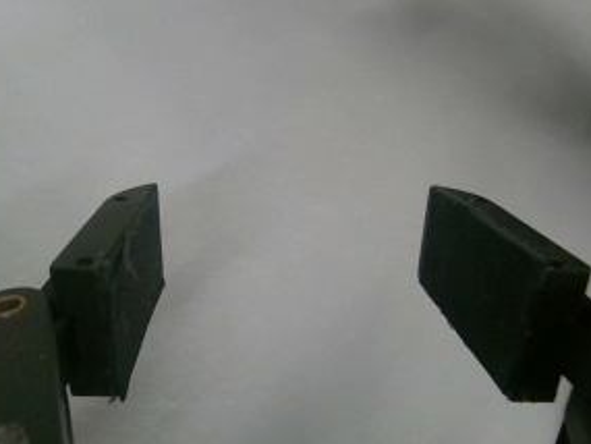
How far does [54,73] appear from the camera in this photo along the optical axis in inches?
5.96

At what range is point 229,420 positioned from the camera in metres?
0.135

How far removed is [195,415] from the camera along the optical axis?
0.131 m

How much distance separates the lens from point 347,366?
0.162m

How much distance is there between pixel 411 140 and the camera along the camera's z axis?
0.744 ft

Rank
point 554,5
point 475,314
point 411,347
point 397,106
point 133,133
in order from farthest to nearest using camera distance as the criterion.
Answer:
point 554,5 → point 397,106 → point 411,347 → point 133,133 → point 475,314

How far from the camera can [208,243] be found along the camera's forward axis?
0.507 feet

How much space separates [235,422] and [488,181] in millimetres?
177

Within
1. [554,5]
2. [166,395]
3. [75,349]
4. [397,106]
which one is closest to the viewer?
[75,349]

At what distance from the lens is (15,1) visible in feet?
0.508

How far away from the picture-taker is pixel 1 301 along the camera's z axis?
0.213ft

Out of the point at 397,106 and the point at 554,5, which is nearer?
the point at 397,106

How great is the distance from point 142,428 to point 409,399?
0.095 metres

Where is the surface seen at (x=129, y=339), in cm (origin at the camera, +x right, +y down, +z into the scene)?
(-2.9, 2.1, 7.7)

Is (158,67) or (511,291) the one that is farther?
(158,67)

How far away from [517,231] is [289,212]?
9.9 cm

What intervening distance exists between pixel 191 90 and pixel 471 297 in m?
0.132

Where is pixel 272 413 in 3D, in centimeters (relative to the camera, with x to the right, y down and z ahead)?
(-0.8, 6.0, 14.2)

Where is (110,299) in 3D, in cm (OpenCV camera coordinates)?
(-2.9, 1.2, 6.8)

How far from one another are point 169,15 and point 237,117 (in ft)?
0.181

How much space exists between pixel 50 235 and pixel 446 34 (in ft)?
0.834

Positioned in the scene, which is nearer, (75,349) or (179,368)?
(75,349)

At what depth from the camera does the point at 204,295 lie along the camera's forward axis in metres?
0.147
